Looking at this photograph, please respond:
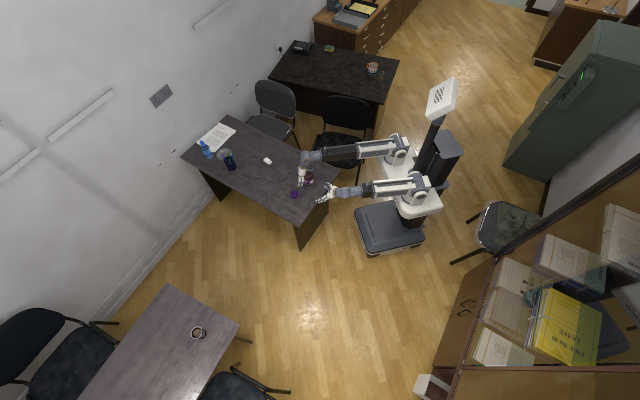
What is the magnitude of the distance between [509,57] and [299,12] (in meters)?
3.24

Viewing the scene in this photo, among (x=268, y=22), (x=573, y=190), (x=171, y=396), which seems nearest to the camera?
(x=171, y=396)

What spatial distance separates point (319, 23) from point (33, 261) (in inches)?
138.72

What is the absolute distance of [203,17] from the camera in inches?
83.70

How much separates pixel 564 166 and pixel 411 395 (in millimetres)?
2616

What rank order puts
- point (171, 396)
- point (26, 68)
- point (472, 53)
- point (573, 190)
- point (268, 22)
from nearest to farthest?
point (26, 68)
point (171, 396)
point (573, 190)
point (268, 22)
point (472, 53)

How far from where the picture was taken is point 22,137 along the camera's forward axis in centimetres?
147.4

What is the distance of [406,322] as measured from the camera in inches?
95.22

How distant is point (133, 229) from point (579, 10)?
5471 millimetres

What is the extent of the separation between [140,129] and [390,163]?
5.989 ft

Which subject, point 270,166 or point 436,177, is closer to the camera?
point 436,177

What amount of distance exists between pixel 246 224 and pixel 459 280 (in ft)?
6.97

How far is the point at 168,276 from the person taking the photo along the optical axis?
105.51 inches

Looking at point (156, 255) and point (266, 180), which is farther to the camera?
point (156, 255)

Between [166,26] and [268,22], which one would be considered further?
[268,22]

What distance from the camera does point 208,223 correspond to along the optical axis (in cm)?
295.5

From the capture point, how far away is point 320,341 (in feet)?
7.75

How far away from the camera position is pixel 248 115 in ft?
10.21

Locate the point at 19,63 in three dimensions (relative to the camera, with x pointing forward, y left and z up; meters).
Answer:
(1.354, 1.439, 0.654)

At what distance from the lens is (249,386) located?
182.6cm

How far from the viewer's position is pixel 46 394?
5.995ft

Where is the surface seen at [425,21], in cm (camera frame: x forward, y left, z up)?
(479.7, -179.0, 302.9)

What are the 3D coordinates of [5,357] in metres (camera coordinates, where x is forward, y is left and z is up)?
(1.753, 1.951, -0.977)
